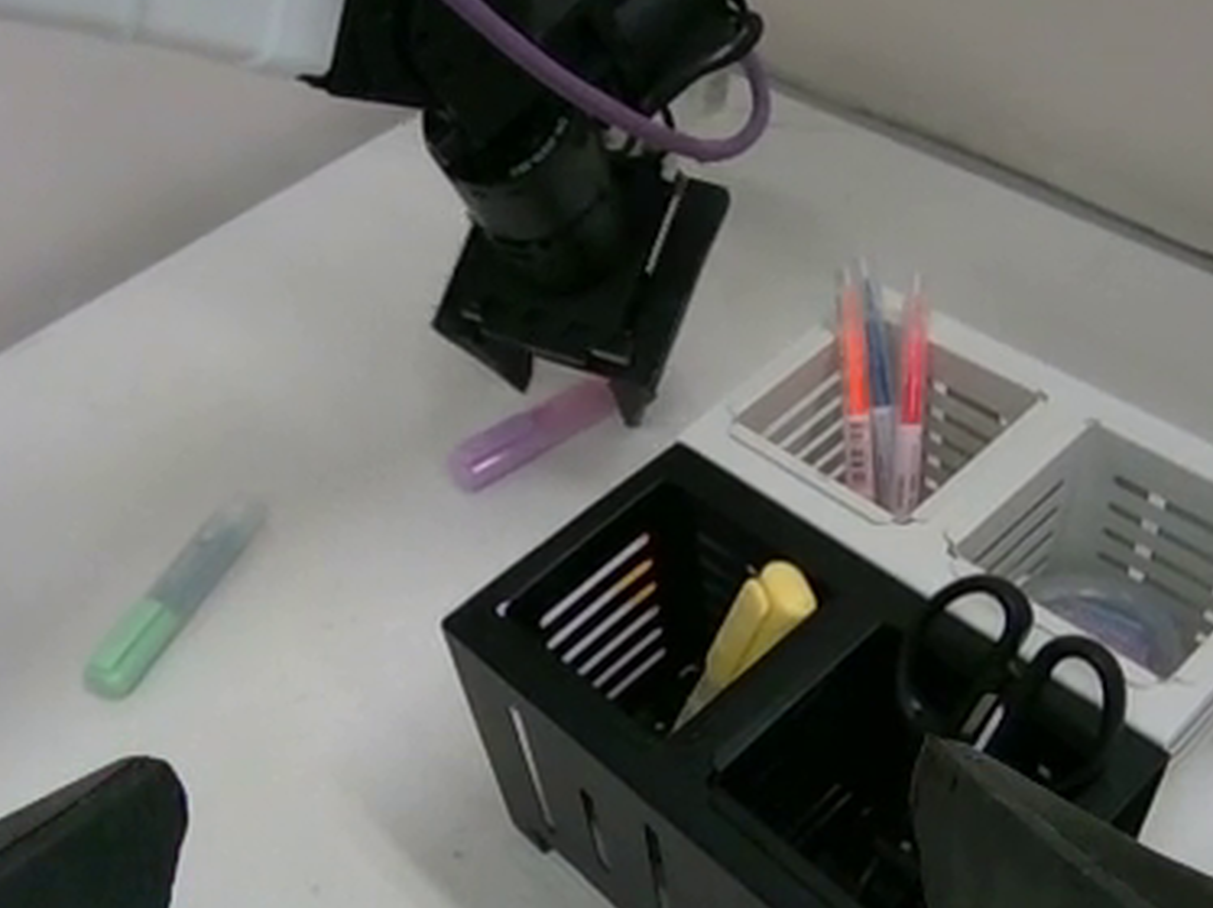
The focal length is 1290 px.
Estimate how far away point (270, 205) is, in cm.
80.7
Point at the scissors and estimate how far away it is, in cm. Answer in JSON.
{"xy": [1003, 676], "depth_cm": 34.5}
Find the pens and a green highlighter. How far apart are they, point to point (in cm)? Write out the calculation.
Pens: pixel (883, 381), depth ≈ 46.1 cm
Green highlighter: pixel (170, 604), depth ≈ 58.6 cm
Offset in the image plane ≈ 30.8 cm
Depth offset = 58.6 - 46.1 = 12.5 cm
Total distance = √(offset in the image plane² + depth offset²) = √(30.8² + 12.5²) = 33.2 cm
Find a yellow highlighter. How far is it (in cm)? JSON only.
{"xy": [747, 630], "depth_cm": 39.2}
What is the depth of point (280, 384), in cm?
69.4
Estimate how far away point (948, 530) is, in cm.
39.7
